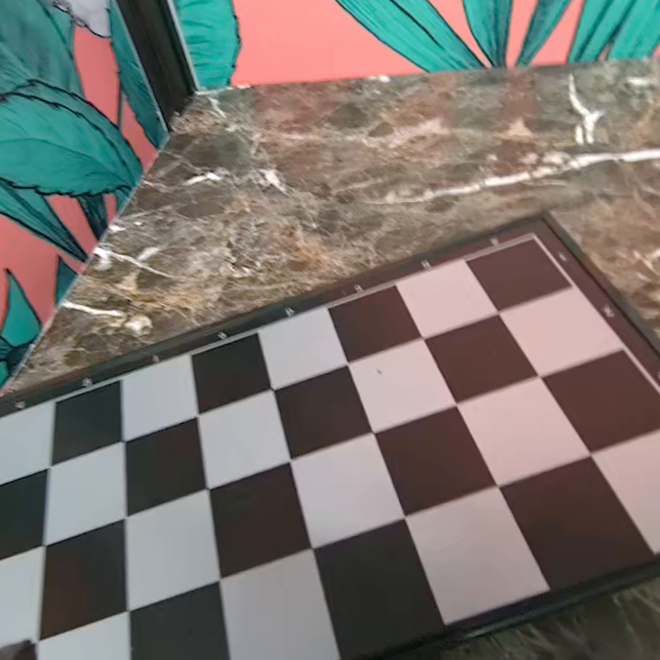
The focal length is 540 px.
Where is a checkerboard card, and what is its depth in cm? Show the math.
Pixel: (375, 469)
Opposite edges: (258, 312), (375, 659)
Apparent size = √((375 - 258)² + (659 - 312)²) = 366 px
Actual size ≈ 13.7 cm
Distance = focal length × actual size / apparent size = 540 × 13.7 / 366 = 20.2 cm
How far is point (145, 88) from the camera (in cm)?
46.8
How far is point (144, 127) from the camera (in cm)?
47.3
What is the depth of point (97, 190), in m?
0.421
